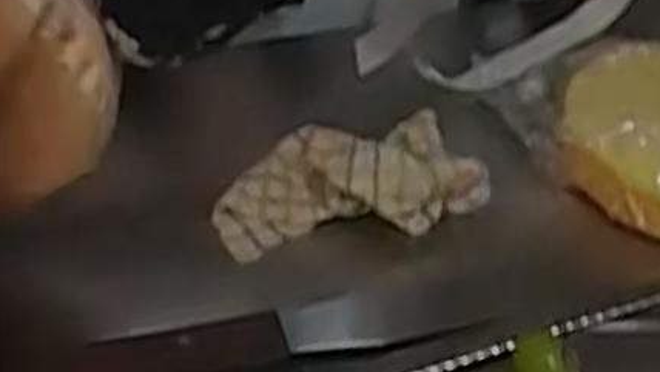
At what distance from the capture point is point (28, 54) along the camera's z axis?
517 millimetres

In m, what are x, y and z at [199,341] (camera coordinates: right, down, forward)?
(-0.065, 0.078, 0.599)

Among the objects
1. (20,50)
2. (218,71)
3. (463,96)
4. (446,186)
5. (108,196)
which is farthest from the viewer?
(108,196)

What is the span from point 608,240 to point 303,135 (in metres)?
0.177

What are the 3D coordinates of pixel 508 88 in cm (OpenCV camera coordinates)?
(11.1, -6.1, 77.8)

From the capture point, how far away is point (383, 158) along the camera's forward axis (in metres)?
0.649

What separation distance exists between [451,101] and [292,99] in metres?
0.173

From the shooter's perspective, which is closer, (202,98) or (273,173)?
(273,173)

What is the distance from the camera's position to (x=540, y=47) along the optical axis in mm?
782

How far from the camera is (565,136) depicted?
2.228 feet

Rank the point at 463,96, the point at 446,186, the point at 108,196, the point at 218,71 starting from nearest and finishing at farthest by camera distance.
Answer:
the point at 446,186 → the point at 463,96 → the point at 218,71 → the point at 108,196

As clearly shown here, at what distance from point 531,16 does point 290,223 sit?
267 mm

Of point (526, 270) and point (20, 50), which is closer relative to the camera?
point (20, 50)

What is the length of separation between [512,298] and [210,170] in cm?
35.2

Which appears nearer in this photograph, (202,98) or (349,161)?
(349,161)

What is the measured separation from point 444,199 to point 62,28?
242mm

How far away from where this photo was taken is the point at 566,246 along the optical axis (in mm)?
686

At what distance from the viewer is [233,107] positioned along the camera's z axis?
88.0 cm

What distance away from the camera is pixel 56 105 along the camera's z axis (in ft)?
1.721

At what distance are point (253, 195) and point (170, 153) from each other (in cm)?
27.0

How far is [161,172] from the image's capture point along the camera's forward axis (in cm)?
95.7

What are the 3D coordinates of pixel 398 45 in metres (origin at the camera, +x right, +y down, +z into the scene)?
(0.042, -0.088, 0.771)

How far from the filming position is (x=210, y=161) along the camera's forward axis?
95.4cm
